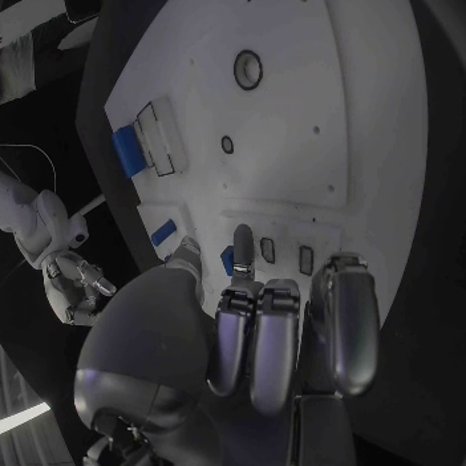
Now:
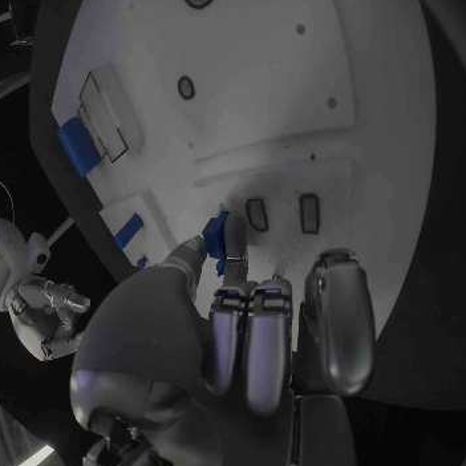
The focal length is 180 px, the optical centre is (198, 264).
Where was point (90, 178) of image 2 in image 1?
[134, 179]
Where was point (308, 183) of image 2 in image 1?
[307, 239]
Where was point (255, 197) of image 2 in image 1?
[268, 237]
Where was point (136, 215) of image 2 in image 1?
[171, 221]
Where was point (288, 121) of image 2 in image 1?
[298, 193]
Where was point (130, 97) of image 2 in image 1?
[181, 129]
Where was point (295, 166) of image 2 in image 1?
[299, 224]
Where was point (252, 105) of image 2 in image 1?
[274, 174]
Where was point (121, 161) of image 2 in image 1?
[166, 177]
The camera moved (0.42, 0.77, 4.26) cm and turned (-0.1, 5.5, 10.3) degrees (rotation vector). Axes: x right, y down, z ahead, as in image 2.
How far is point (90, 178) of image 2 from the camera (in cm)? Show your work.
In image 1: (134, 179)
Lens distortion: too large to triangulate
Depth ≈ 25.3 cm
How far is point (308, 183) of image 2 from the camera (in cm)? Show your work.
In image 1: (307, 239)
Lens distortion: too large to triangulate
Depth ≈ 8.8 cm
